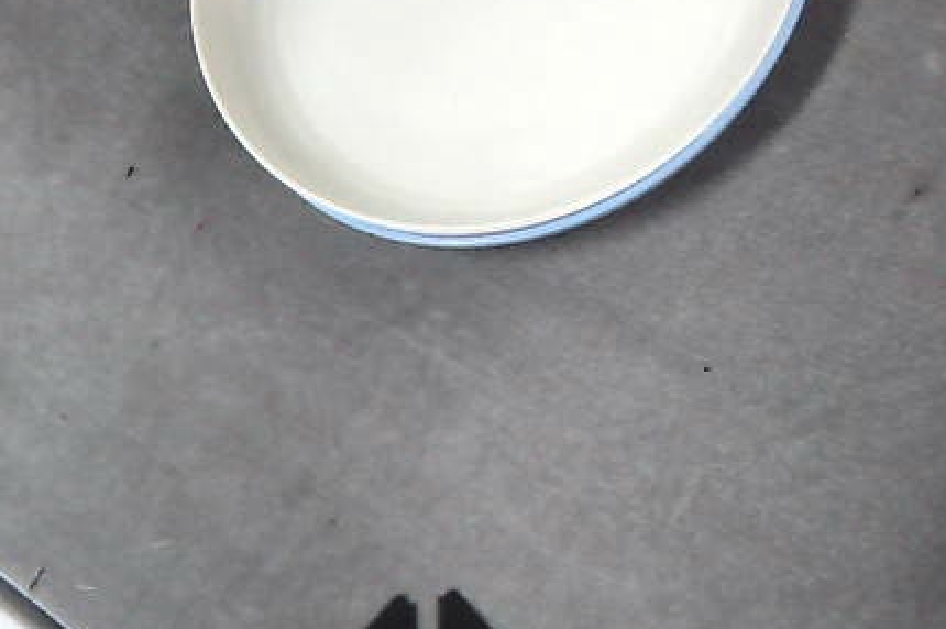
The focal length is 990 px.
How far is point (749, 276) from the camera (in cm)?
29.8
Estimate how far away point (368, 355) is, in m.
0.34
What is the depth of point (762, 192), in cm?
30.3
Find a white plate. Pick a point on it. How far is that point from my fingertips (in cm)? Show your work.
Where the fingertips would meet: pixel (430, 626), depth ≈ 12.3 cm
White plate: pixel (471, 56), depth ≈ 34.5 cm
Forward = object depth − fingertip depth = 34.5 − 12.3 = 22.2 cm
Right of the fingertips ≈ 1.6 cm
Down from the fingertips ≈ -14.5 cm
Straight-line distance = √(forward² + right² + down²) = √(22.2² + 1.6² + (-14.5)²) = 26.6 cm
